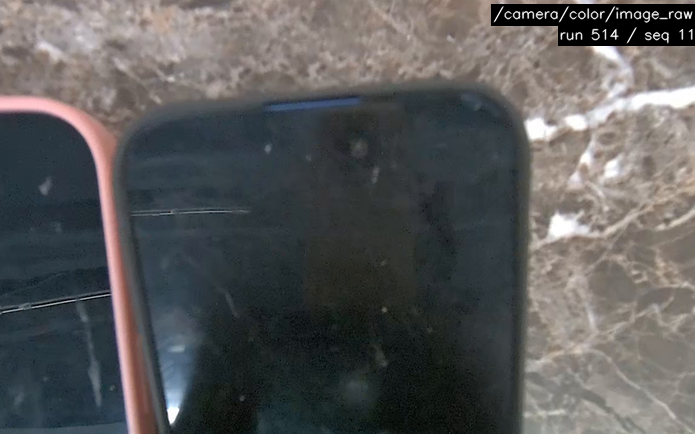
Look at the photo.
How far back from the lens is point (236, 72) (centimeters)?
9.8 cm
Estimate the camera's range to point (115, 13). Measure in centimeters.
9.4 cm
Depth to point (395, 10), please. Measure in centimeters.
10.2 cm
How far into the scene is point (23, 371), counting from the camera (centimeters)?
8.5 cm
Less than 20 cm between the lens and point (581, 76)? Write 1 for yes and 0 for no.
1
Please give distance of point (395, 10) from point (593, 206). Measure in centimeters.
7.0 cm
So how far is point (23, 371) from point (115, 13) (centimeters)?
7.5 cm
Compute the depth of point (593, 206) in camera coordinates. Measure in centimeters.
10.9 cm
